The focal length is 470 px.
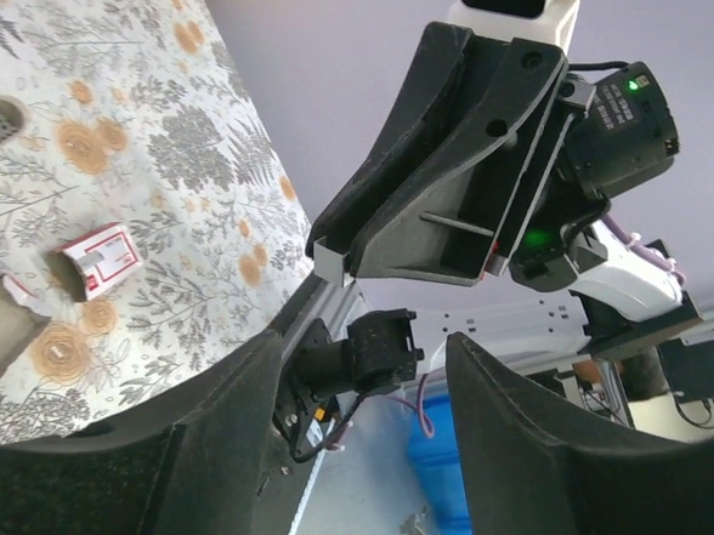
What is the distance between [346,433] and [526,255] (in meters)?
0.429

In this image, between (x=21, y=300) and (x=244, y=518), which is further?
(x=21, y=300)

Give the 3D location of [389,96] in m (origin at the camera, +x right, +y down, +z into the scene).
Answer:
(0.050, -0.267, 0.740)

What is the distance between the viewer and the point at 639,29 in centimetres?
63.4

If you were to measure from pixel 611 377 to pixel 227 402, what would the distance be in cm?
105.4

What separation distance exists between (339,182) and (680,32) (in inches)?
20.85

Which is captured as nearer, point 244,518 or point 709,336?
point 244,518

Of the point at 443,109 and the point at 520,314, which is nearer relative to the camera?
the point at 443,109

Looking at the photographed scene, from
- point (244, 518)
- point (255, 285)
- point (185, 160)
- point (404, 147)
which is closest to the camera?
point (244, 518)

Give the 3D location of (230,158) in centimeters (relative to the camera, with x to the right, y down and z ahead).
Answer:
(-15.9, -13.7, 60.2)

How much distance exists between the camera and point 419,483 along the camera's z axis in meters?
0.833

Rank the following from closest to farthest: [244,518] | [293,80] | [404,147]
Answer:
[244,518] → [404,147] → [293,80]

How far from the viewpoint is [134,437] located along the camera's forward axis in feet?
0.217

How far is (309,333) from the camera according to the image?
0.619m

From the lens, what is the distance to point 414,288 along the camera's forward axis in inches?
33.99

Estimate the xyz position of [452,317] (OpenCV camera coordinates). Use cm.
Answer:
(10.7, 5.6, 52.5)

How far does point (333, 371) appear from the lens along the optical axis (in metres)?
0.549

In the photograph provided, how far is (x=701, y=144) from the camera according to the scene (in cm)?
67.1

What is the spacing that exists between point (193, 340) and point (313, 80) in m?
0.491

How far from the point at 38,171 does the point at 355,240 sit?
305 mm

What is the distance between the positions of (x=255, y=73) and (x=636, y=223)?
0.652 meters

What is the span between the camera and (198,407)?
85 mm

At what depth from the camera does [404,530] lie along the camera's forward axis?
2.333 ft
